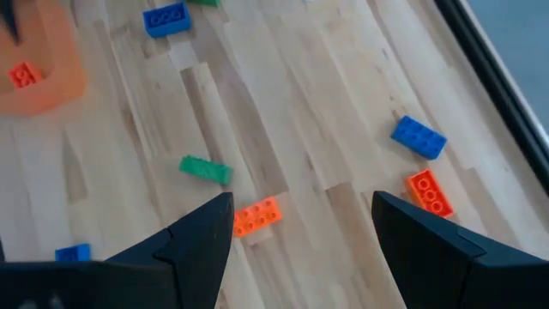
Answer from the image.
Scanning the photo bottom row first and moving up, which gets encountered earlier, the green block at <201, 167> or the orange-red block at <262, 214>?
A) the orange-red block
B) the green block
A
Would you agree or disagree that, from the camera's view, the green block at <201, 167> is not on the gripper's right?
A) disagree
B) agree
B
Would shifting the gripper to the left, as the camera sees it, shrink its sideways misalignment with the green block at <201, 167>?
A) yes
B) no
A
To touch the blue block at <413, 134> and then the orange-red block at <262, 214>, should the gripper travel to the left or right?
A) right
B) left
B
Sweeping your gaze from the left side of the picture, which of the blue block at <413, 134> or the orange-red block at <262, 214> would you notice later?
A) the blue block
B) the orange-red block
A
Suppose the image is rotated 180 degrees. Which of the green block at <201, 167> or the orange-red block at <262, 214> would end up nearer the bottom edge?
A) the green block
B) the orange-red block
A
